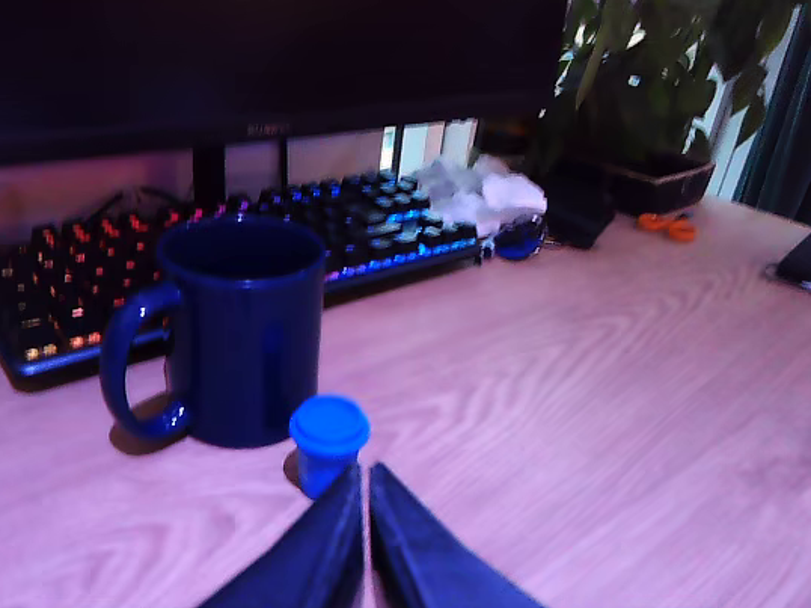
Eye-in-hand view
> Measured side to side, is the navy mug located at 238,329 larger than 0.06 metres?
yes
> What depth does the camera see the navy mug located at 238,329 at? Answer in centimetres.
Around 30.9 centimetres.
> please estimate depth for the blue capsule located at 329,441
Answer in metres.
The camera is 0.296 metres from the blue capsule located at 329,441.
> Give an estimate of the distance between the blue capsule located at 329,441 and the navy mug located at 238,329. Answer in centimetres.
Around 6.5 centimetres.
